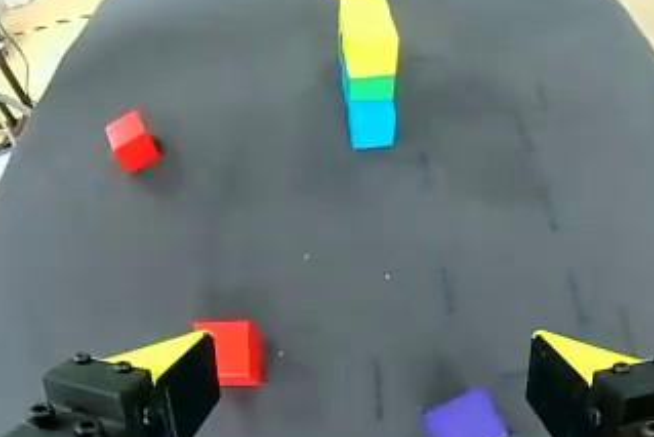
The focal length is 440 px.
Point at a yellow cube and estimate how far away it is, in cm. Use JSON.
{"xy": [368, 35], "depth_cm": 24.8}
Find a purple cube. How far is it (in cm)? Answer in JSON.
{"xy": [468, 425], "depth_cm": 18.0}
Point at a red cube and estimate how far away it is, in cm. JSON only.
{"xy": [136, 148], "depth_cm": 27.8}
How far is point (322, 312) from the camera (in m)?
0.24
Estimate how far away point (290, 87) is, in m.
0.35
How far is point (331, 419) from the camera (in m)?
0.21
